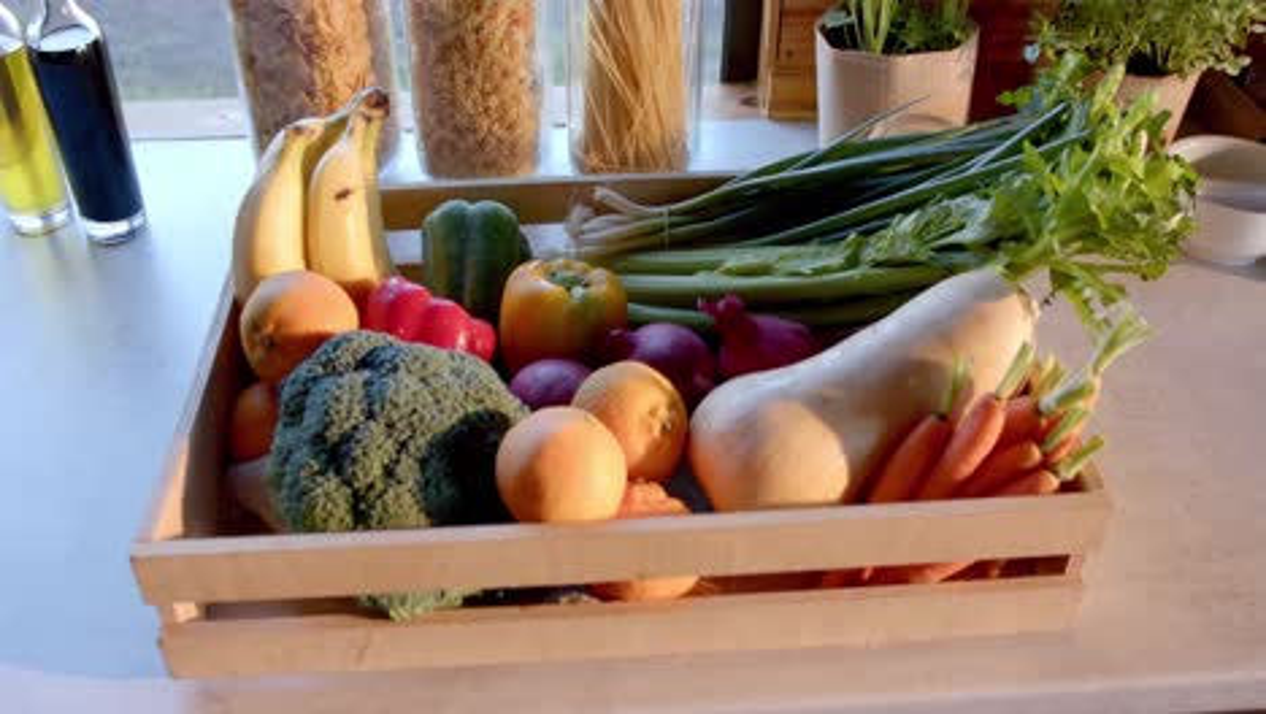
**Question:** Between the butternut squash at [853, 398] and the bunch of carrots at [996, 444], how far is it? [centimetres] Roughly is fine.
**Answer:** 8 cm

**Question:** How much further away from here is the bunch of bananas at [317, 201] than the bunch of carrots at [996, 444]? [centimetres] Roughly is fine.
**Answer:** 15 cm

**Question:** I want to know how far the green broccoli floret is from the camera. [centimetres] Roughly is fine.
**Answer:** 94 cm

**Question:** Quick one: depth of the spot at pixel [63, 577]? [centimetres] Roughly is fine.
**Answer:** 100 cm

**Question:** what's the real distance the spot at pixel [401, 469] to the wooden crate at [320, 574]
[centimetres] Roughly is fine.
**Answer:** 7 cm

**Question:** is the camera less than 200 cm away from the butternut squash
(yes/no)
**Answer:** Yes

**Question:** How far away from the viewer does the wooden crate sit? [centimetres] Roughly is fine.
**Answer:** 90 cm

**Question:** Camera-to-spot at pixel [12, 363] range? [centimetres] Roughly is fine.
**Answer:** 117 cm

